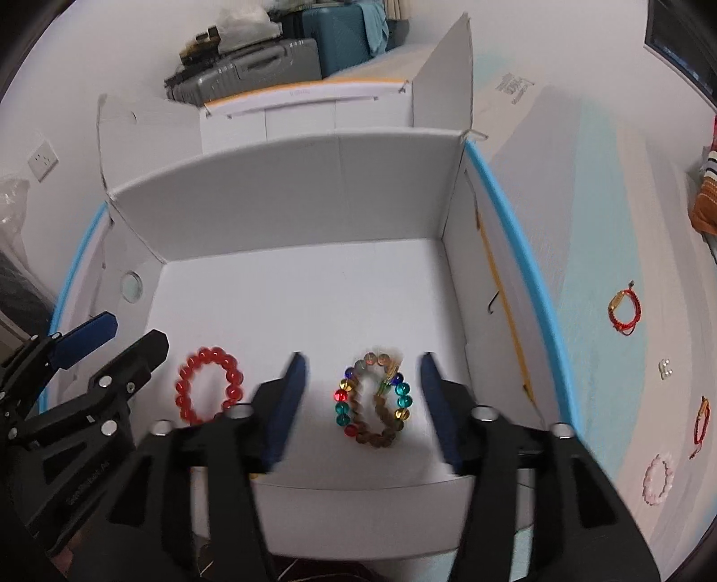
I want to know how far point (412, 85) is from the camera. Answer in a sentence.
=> The range from the camera to point (412, 85) is 327 mm.
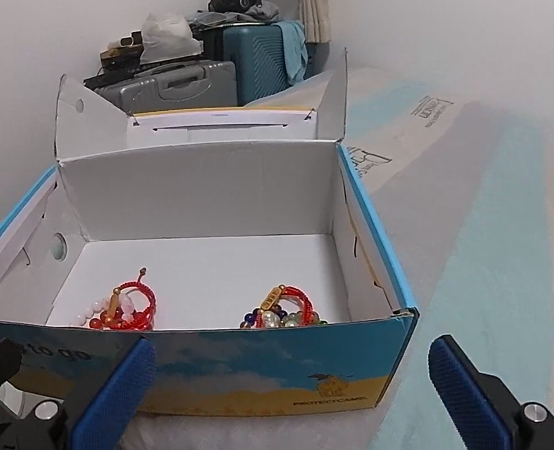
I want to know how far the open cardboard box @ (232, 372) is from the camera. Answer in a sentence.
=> The range from the camera to the open cardboard box @ (232, 372) is 182 mm.
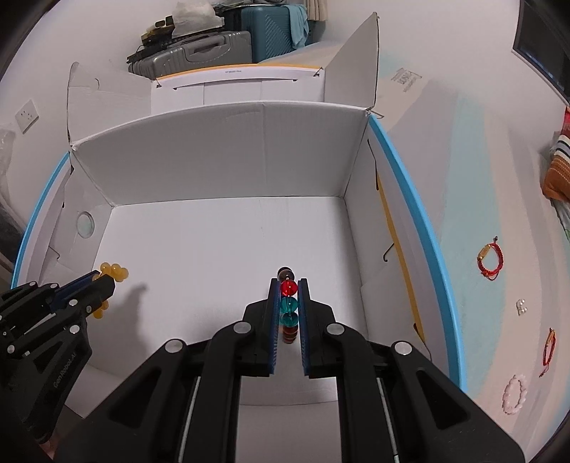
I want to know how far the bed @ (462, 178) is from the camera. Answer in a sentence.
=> The range from the camera to the bed @ (462, 178) is 326 mm.
